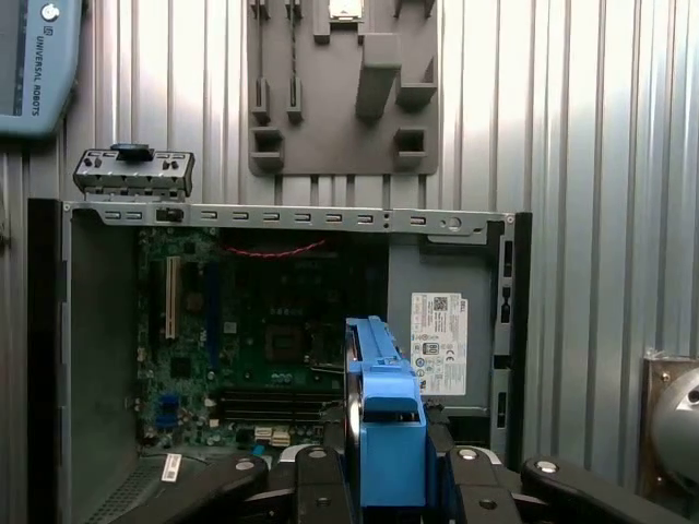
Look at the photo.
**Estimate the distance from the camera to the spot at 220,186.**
Approximately 476 millimeters.

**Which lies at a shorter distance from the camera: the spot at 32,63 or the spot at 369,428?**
The spot at 369,428.

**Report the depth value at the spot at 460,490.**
Approximately 96 millimeters.

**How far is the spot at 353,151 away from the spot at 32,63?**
Approximately 338 millimeters.

